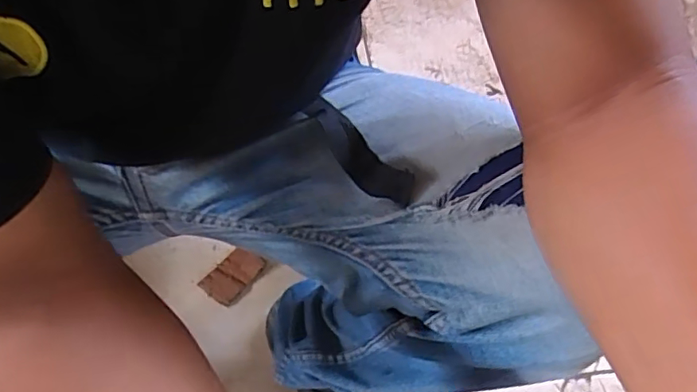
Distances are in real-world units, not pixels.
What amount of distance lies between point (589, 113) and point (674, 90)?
0.04 metres

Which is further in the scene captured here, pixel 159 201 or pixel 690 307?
pixel 159 201

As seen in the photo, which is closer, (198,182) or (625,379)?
(625,379)

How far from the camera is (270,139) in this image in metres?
0.39

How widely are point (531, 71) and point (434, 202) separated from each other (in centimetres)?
10.0

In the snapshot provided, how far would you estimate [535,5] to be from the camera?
24.6 cm

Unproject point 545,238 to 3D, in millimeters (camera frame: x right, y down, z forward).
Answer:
(97, 21, 271)

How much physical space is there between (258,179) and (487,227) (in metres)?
0.16

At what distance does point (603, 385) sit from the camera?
0.69 m

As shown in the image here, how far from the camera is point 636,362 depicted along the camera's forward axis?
22.2cm

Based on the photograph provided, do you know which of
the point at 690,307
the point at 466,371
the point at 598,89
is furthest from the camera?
the point at 466,371

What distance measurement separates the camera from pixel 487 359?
36.2 cm

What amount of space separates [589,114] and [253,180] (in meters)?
0.22

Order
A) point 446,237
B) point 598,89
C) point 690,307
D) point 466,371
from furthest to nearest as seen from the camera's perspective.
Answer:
point 466,371
point 446,237
point 598,89
point 690,307

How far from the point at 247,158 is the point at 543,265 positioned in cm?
20.9

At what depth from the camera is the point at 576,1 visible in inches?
9.30

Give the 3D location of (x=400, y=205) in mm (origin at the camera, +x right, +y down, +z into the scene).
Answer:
(32, 6, 335)

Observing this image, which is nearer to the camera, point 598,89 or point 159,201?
point 598,89

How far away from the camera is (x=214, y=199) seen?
1.286ft

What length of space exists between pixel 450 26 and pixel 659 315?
863mm

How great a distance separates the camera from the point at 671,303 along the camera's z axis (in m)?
0.22

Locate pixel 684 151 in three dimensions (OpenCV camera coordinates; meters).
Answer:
(0.142, -0.019, 0.233)

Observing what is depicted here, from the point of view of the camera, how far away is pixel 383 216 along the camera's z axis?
0.34 metres
